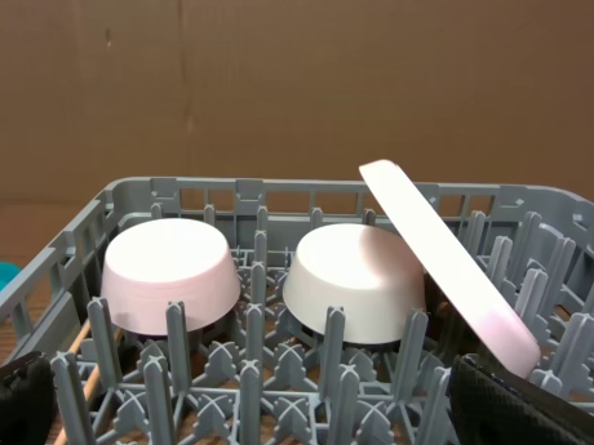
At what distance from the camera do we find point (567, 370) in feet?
1.007

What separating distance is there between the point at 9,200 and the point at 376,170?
0.615 metres

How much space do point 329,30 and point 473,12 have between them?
7.04 inches

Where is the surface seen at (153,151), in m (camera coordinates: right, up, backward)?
(-0.213, 0.105, -0.603)

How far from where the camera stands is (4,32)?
0.527 metres

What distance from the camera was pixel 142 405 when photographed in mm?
277

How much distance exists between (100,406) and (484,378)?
11.49 inches

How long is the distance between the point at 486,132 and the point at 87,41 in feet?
1.848

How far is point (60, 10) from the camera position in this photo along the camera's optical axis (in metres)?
0.521

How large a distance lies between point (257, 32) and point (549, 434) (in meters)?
0.559

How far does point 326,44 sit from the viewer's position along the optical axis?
0.554 meters

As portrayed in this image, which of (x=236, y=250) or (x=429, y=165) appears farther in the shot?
(x=429, y=165)

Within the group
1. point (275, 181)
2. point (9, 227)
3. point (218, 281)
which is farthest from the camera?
point (9, 227)

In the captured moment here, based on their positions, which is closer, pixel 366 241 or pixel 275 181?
pixel 366 241

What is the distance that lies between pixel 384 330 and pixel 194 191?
267 millimetres

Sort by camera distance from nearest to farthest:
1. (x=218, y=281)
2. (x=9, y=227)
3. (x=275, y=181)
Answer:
(x=218, y=281), (x=275, y=181), (x=9, y=227)

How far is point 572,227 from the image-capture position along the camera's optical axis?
0.451 meters

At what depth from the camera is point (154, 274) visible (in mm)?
301

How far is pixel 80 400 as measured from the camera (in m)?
0.232

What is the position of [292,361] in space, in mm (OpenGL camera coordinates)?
(-4, -108, -326)

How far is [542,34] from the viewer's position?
56.5 cm

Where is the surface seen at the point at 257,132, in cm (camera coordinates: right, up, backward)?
(-5.7, 12.9, -59.7)

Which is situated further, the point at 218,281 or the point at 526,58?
the point at 526,58
